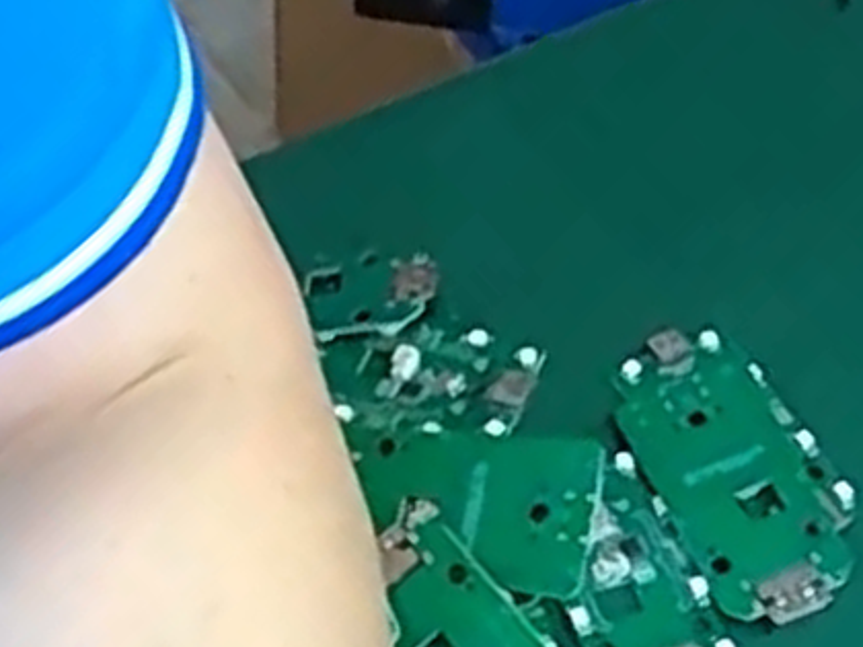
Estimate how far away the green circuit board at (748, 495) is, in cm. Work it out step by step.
Edge pixels: (654, 334), (823, 610)
Real size ~ 7.1 cm
Size in pixels = sqrt((823 - 654)**2 + (610 - 334)**2) = 324 px
Focal length ~ 1520 px
Distance = focal length * real size / size in pixels = 1520 * 7.1 / 324 = 33.3 cm
